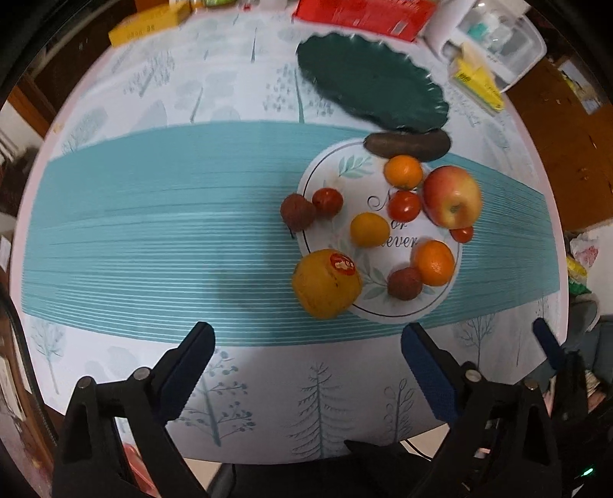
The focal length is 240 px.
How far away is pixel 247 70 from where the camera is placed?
28.3 centimetres

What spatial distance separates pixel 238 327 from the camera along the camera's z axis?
0.227m

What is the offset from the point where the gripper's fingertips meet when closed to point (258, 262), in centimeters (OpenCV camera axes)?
(-4.8, -3.2, 11.0)

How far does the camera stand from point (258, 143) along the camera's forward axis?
0.861 ft

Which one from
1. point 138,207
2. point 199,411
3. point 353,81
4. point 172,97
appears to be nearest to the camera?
point 199,411

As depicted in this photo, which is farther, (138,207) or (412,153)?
(412,153)

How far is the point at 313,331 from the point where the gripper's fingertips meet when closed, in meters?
0.116

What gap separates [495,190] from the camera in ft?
1.077

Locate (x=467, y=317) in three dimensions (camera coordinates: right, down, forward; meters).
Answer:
(0.234, 0.084, 0.274)

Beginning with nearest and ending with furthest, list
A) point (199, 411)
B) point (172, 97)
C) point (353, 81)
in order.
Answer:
point (199, 411), point (172, 97), point (353, 81)

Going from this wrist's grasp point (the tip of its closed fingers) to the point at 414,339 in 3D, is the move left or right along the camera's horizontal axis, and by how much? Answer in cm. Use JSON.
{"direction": "right", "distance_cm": 5.3}

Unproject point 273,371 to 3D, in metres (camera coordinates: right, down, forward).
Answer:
(-0.033, 0.116, 0.225)

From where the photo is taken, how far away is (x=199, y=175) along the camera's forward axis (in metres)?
0.244

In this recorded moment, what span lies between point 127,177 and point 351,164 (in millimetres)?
295

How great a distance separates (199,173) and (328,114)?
0.193 metres

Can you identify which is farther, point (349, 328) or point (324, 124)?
point (324, 124)

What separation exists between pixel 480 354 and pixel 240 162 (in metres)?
0.440

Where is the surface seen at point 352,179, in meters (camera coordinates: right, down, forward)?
(0.058, -0.099, 0.274)

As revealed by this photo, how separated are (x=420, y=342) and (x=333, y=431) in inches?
8.19

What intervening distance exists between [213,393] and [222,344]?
0.060 metres

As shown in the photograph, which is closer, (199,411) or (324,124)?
(199,411)

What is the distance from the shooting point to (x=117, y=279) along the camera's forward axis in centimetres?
21.0

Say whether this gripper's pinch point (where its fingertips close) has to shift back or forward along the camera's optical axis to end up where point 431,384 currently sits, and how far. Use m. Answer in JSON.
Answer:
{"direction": "back", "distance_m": 0.053}

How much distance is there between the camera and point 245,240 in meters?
0.242

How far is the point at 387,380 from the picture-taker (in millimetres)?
242

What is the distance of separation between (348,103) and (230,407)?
0.409m

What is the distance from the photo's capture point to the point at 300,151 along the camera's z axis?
26.9 cm
